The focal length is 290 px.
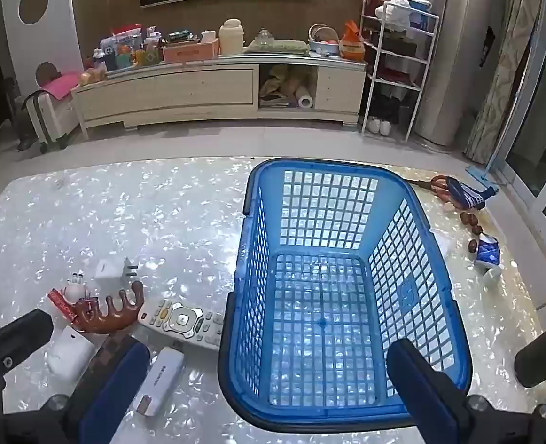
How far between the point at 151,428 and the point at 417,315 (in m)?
0.309

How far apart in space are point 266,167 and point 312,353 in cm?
22.1

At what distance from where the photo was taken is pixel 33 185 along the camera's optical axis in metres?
0.553

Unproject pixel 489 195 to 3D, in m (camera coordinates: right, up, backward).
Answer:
(0.449, 0.070, -0.478)

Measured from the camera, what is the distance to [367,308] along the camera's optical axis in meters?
0.349

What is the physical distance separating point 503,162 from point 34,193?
2.495m

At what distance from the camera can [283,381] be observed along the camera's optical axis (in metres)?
0.280

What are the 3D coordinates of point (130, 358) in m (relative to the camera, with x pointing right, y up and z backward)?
(-0.048, -0.044, -0.079)

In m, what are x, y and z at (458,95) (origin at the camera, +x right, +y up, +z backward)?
(1.188, 0.862, -1.464)

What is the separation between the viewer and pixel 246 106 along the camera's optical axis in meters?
1.651

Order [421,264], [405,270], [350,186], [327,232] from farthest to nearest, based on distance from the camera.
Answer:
[327,232] → [350,186] → [405,270] → [421,264]

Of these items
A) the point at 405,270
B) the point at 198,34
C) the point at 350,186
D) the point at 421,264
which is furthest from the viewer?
the point at 198,34

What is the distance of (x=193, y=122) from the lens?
5.722 feet

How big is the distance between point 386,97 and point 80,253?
187.7cm

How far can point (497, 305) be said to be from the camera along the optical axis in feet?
1.156

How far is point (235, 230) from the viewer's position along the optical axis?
44.9cm

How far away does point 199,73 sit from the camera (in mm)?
1471

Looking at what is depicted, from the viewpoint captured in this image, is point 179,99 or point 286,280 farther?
point 179,99

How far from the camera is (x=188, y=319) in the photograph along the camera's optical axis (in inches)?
12.16

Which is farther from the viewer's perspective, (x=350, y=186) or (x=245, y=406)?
(x=350, y=186)

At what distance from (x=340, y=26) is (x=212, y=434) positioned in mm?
2079

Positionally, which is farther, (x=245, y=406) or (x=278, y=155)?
(x=278, y=155)

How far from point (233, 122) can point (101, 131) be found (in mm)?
973
